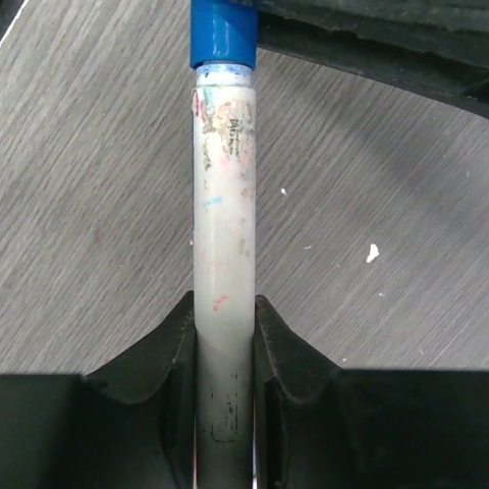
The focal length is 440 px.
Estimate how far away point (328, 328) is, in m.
0.25
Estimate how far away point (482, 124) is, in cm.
21.6
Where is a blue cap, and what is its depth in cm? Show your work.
Location: (223, 20)
Edge pixels: (191, 34), (257, 34)
Span in pixels = 257 - 191 = 66 px
Actual span ≈ 1.4 cm
Distance from the camera = focal length × actual span / span in pixels = 440 × 1.4 / 66 = 9.3 cm
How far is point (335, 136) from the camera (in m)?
0.20
